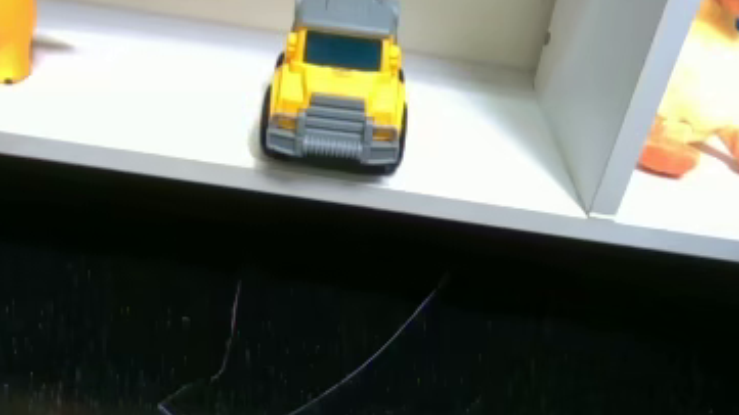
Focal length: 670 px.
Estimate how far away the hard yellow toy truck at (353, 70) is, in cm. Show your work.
True size ≈ 5.4 cm
Edge pixels: (277, 59), (404, 79)
Size in pixels = √((404 - 277)² + (79 - 59)²) = 129 px
Distance from the camera = focal length · true size / size in pixels = 670 · 5.4 / 129 = 28.0 cm
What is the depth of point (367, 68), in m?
0.270
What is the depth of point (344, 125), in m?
0.266
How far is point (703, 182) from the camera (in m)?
0.339
